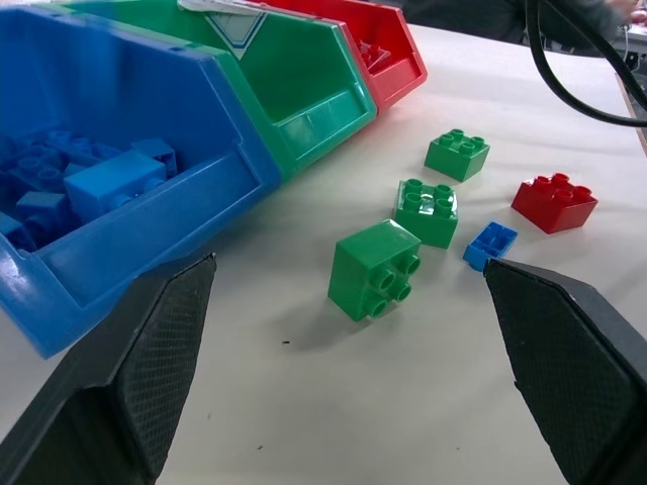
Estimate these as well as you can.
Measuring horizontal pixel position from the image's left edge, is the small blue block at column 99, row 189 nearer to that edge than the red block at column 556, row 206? yes
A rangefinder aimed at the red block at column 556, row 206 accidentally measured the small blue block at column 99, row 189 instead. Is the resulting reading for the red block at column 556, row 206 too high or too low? too low
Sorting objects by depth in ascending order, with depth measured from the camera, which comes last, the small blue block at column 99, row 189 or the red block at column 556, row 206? the red block
